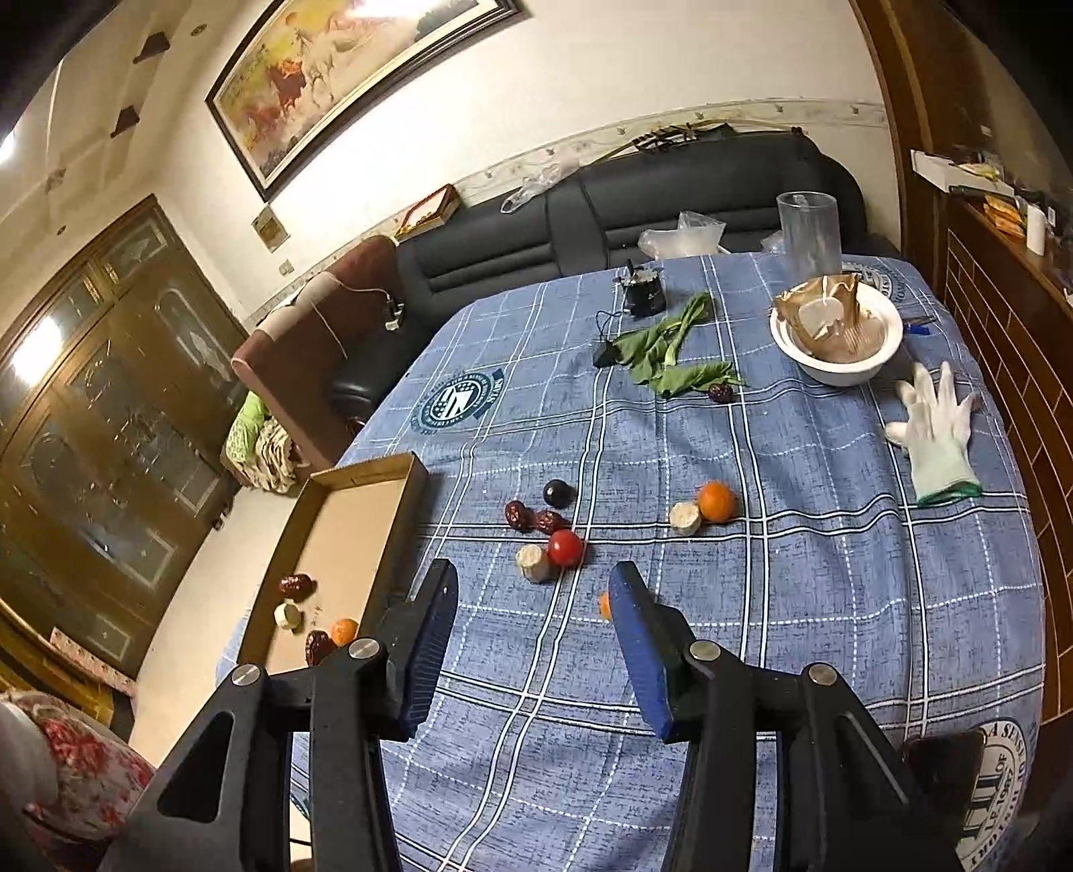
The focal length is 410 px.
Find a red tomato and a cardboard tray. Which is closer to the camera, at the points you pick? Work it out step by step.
Red tomato: pixel (565, 549), depth ≈ 33.9 cm
Cardboard tray: pixel (349, 530), depth ≈ 49.5 cm
Depths: 33.9 < 49.5
Closer to the camera: red tomato
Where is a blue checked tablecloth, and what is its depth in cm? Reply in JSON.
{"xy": [772, 591], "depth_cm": 25.6}
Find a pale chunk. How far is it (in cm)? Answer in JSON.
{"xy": [535, 562], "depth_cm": 33.2}
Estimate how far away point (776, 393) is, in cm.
36.2
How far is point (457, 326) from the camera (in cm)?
78.3
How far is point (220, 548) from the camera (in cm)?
234.6
